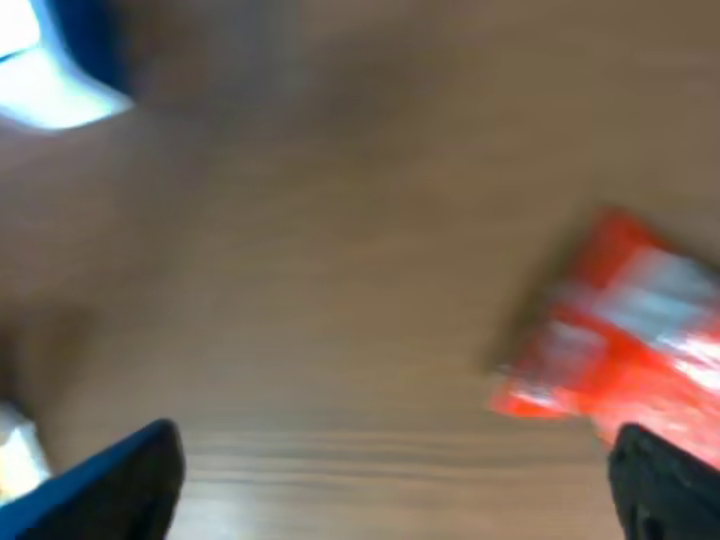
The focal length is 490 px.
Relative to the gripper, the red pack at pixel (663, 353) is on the right.
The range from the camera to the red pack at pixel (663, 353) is 8 inches.
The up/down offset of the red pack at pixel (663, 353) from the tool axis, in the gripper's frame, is 2 inches down.
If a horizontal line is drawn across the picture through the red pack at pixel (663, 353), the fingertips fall below it.
